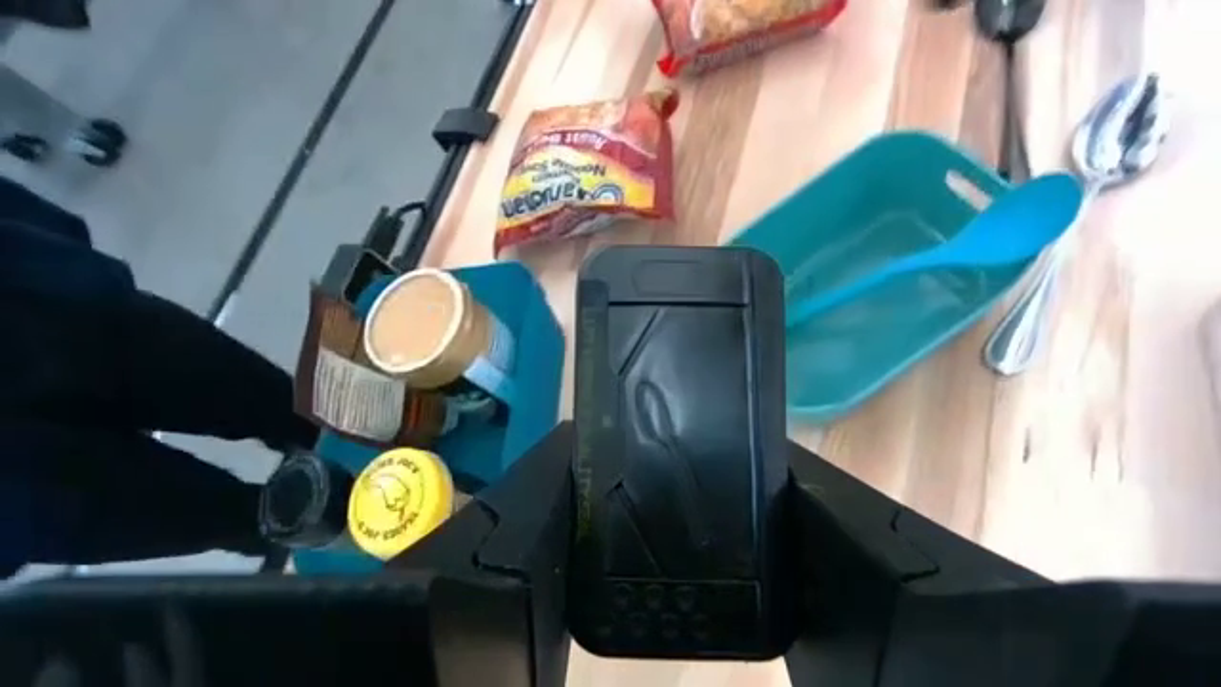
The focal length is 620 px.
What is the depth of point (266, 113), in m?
2.17
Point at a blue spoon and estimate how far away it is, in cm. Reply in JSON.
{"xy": [1027, 218], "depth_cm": 27.5}
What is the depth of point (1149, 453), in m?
0.28
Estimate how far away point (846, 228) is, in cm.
36.4
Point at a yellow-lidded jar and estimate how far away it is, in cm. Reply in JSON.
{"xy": [401, 504], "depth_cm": 27.3}
